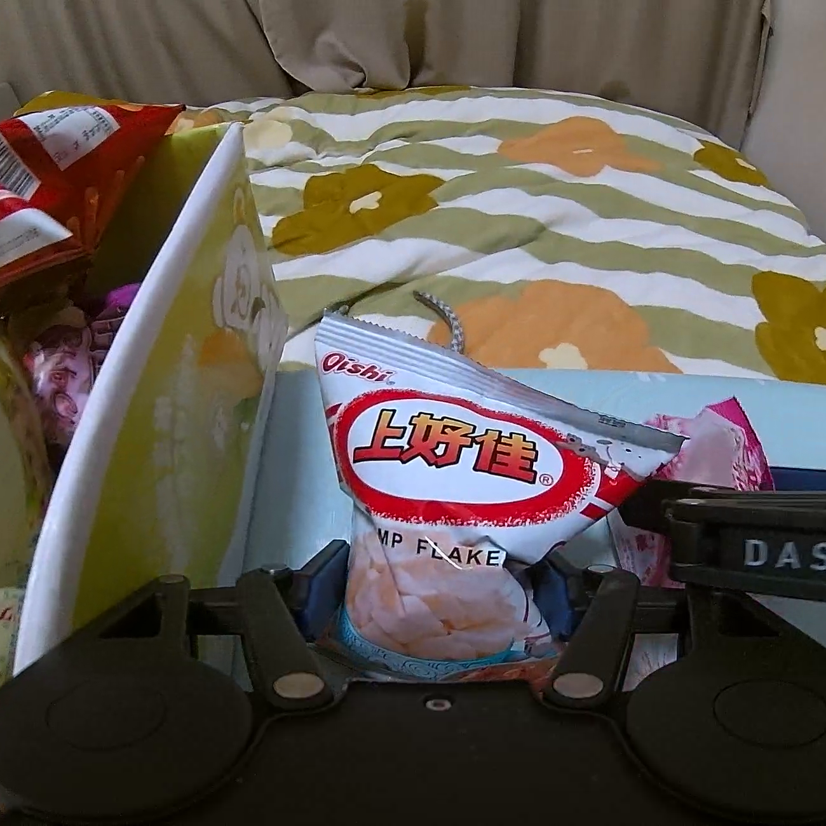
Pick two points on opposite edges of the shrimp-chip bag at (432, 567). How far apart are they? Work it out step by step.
Real span ≈ 8.4 cm
Edges: (394, 672), (503, 376)
Span in the image = √((503 − 394)² + (672 − 376)²) = 315 px
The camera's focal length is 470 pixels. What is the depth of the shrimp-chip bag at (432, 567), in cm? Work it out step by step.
Distance = focal length × real span / span in the image = 470 × 8.4 / 315 = 12.5 cm
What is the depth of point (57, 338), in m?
0.13
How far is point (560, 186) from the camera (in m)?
0.61
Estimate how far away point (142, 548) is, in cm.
9.3
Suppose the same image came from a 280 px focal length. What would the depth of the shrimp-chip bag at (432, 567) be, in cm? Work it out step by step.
Distance = focal length × real span / span in the image = 280 × 8.4 / 315 = 7.5 cm
